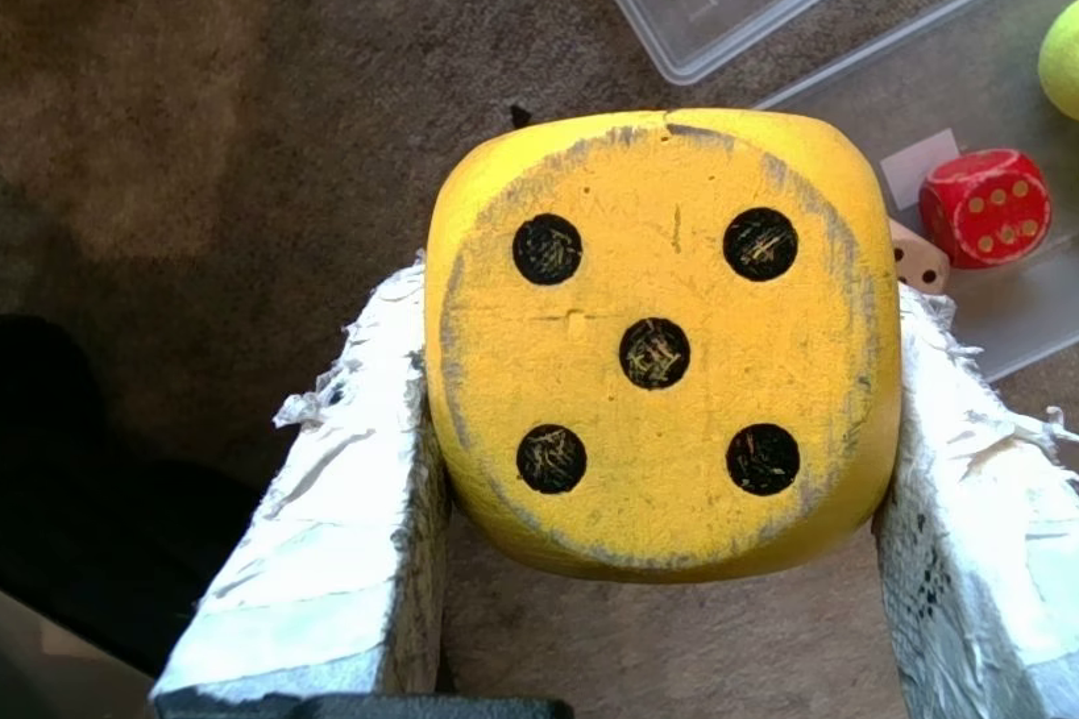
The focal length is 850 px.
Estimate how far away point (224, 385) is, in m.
0.515
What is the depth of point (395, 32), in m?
0.448
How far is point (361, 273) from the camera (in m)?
0.492
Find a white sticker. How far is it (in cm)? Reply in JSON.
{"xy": [907, 169], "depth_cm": 46.0}
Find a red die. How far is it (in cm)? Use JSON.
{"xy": [982, 191], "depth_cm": 41.5}
